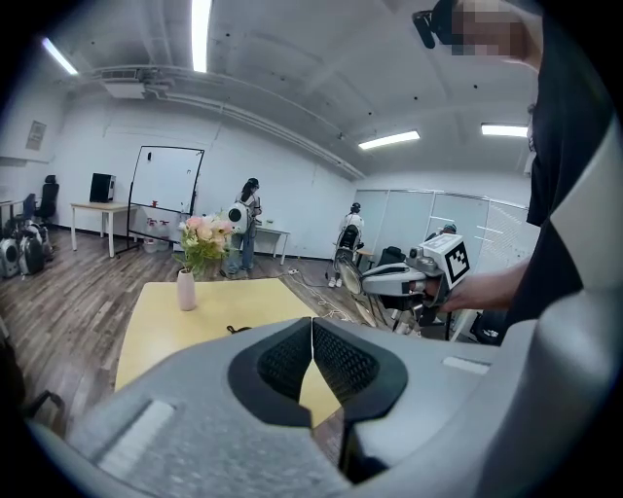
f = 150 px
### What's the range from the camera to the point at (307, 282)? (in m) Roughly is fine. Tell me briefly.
The depth is 2.8 metres.

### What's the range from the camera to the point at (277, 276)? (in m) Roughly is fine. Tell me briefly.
The depth is 2.7 metres.

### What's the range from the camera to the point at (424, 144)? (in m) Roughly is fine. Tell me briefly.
The depth is 2.5 metres.

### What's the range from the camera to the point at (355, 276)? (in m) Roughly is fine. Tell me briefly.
The depth is 0.2 metres.

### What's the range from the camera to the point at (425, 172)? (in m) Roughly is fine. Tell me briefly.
The depth is 2.7 metres.

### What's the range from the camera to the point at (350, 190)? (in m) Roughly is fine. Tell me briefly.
The depth is 4.4 metres.

